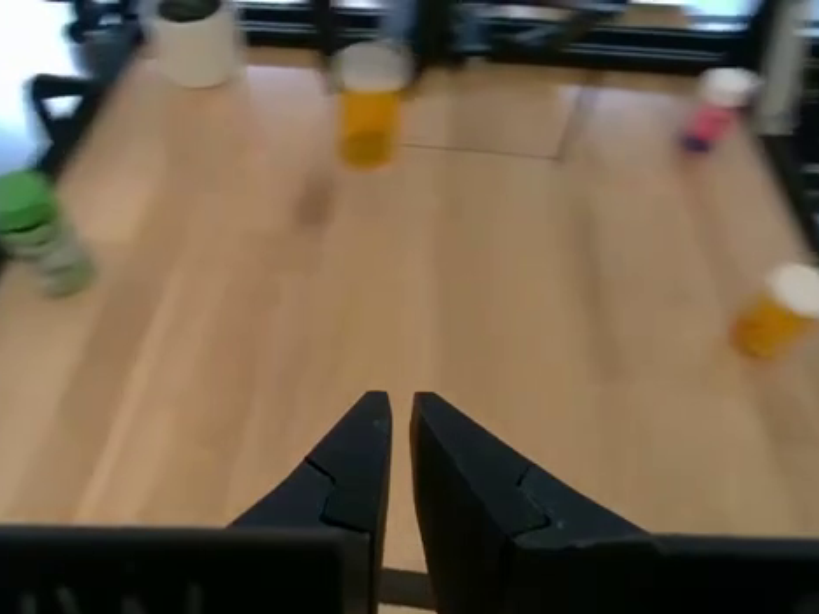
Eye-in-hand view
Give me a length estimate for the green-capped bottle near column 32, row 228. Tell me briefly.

The longest side of the green-capped bottle near column 32, row 228 is approximately 10.2 cm.

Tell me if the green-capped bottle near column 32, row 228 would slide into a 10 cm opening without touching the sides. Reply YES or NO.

YES

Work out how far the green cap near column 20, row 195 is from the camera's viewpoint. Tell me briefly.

The depth of the green cap near column 20, row 195 is 40.9 cm.

